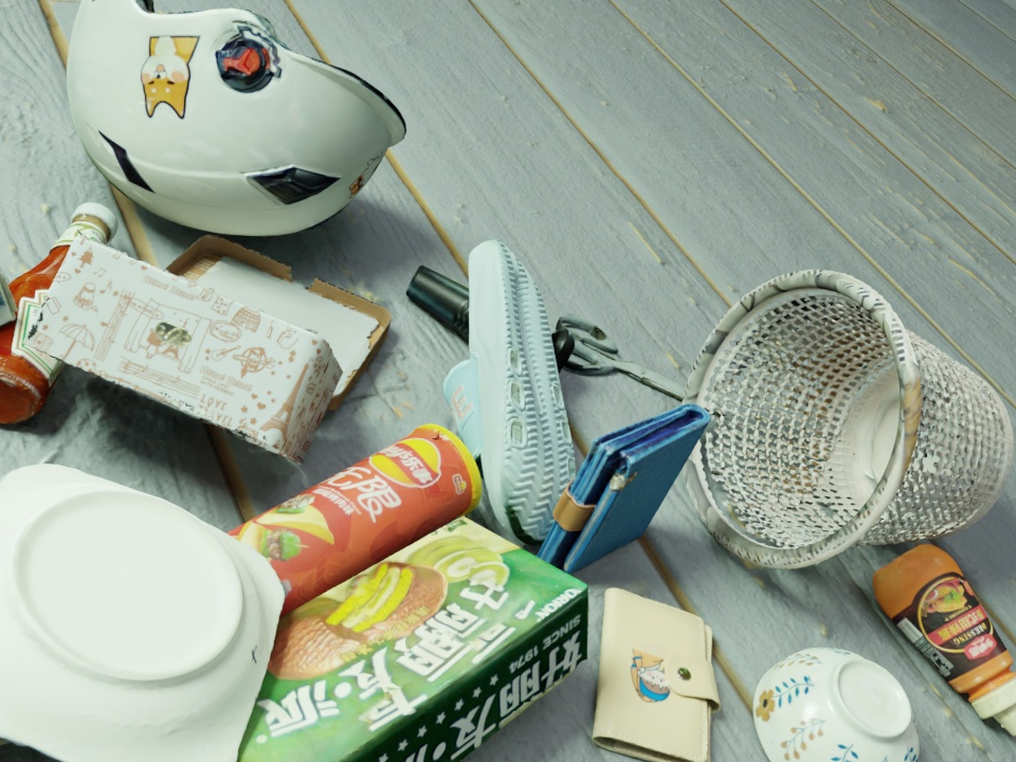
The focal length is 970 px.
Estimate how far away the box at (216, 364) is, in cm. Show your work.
Edge pixels: (51, 282), (330, 403)
Actual size parallel to the image plane ~ 22.1 cm
Size in pixels = sqrt((330 - 51)**2 + (403 - 282)**2) = 304 px
Depth = focal length * actual size / size in pixels = 970 * 22.1 / 304 = 70.5 cm
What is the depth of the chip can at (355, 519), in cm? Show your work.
Edge pixels: (271, 565), (471, 453)
Actual size parallel to the image plane ~ 14.8 cm
Size in pixels = sqrt((471 - 271)**2 + (565 - 453)**2) = 229 px
Depth = focal length * actual size / size in pixels = 970 * 14.8 / 229 = 62.7 cm
